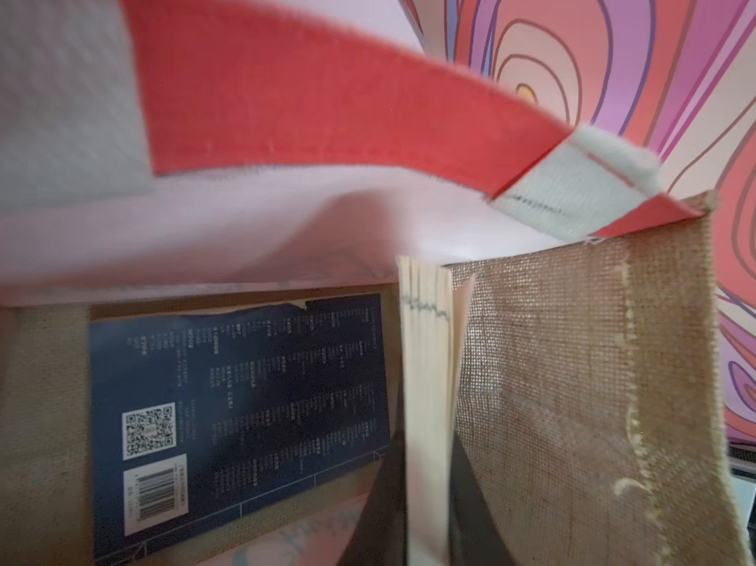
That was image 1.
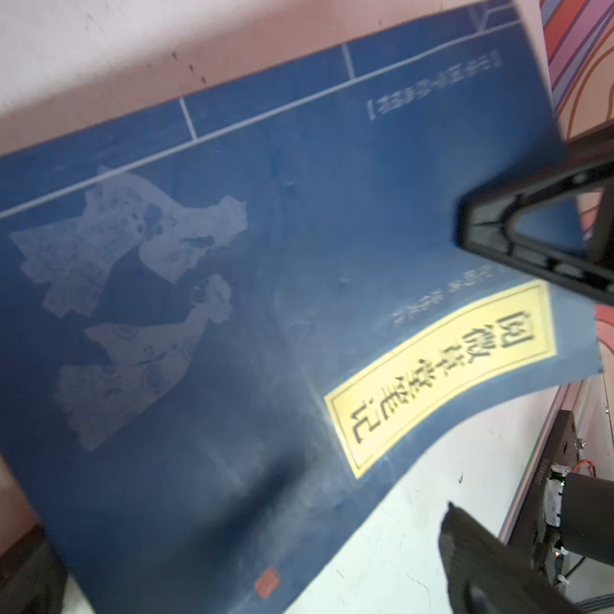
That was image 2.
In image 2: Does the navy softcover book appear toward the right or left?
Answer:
left
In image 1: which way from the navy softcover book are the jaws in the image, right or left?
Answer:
right
